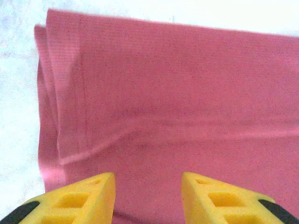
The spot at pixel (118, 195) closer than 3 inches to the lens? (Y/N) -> N
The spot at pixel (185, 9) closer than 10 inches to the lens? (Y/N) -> Y
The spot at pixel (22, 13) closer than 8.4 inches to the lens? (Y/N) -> Y
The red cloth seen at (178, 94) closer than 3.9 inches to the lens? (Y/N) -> N
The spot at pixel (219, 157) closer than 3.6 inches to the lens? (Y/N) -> N
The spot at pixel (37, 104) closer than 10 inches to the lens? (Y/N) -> Y
